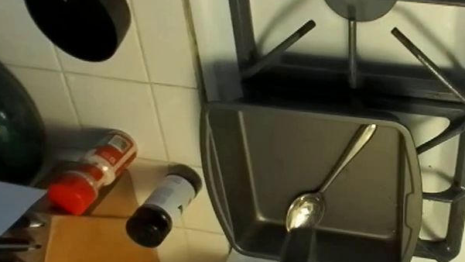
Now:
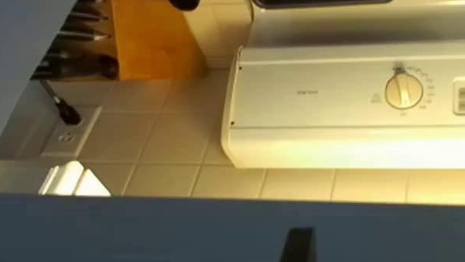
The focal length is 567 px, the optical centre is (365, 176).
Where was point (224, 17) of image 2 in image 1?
[198, 244]
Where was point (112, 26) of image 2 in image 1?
[43, 257]
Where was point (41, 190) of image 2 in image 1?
out of view
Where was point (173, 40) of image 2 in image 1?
out of view
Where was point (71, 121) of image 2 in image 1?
out of view
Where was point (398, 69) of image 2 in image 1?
out of view
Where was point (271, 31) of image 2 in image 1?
out of view
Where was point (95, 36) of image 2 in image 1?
out of view
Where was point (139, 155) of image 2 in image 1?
out of view
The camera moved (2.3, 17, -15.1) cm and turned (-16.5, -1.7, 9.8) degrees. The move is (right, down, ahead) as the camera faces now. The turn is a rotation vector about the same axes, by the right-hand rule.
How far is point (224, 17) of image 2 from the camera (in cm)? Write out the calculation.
Match in image 1: (198, 244)
Lens distortion: small
Without the rotation = (198, 244) rotated by (16.5, 1.7, -9.8) degrees = (216, 106)
Disparity in y = 106 − 17 = 89 px
Pixels from centre = 106 − 176 = -70 px
Depth = (focal length × move down − pixels from centre × move ahead) / disparity = (567 × 17 − (-70) × (-15.1)) / 89 = (9639 − 1057) / 89 = 8582 / 89 = 96.4 cm
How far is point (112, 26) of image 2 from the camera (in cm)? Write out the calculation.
Match in image 1: (43, 257)
Lens distortion: small
Without the rotation = (43, 257) rotated by (16.5, 1.7, -9.8) degrees = (73, 144)
Disparity in y = 144 − 26 = 118 px
Pixels from centre = 144 − 176 = -32 px
Depth = (focal length × move down − pixels from centre × move ahead) / disparity = (567 × 17 − (-32) × (-15.1)) / 118 = (9639 − 483.2) / 118 = 9155.8 / 118 = 77.6 cm
